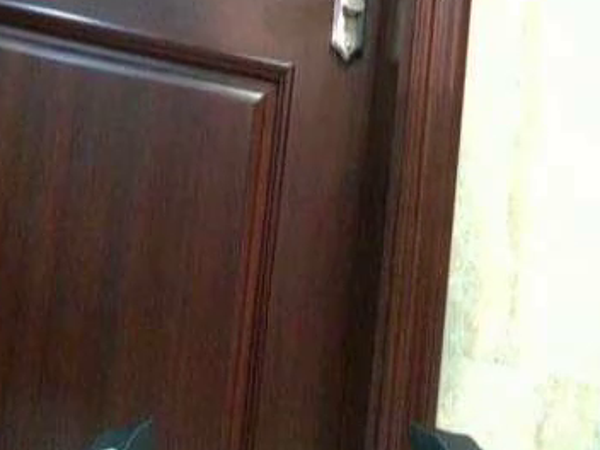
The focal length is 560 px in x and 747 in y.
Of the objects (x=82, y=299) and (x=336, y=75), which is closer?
(x=82, y=299)

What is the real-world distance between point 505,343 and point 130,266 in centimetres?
47.1

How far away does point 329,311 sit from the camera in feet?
2.460

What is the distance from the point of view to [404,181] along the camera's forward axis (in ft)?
2.200

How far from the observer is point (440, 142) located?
0.670m

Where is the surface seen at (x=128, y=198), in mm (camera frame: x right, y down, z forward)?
(-224, -26, 713)

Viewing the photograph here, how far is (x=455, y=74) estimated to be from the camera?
68.0 centimetres

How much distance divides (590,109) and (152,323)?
0.592m

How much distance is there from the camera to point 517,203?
70.4 centimetres

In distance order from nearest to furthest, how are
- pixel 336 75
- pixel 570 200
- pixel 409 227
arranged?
1. pixel 409 227
2. pixel 570 200
3. pixel 336 75

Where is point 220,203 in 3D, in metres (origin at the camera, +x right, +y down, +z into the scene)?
(-0.106, -0.021, 0.735)

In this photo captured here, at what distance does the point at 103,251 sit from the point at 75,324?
78 mm

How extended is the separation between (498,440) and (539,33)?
38.1cm

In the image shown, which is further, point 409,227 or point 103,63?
point 103,63

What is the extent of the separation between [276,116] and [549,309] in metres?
0.388

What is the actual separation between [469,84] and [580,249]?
0.675 ft

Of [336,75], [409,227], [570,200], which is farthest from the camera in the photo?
[336,75]

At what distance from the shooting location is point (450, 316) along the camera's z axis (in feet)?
2.219

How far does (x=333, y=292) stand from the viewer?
0.753 metres

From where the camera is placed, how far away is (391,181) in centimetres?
68.9

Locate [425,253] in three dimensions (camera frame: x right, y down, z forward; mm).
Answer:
(144, 25, 657)

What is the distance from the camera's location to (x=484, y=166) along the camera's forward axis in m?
0.700
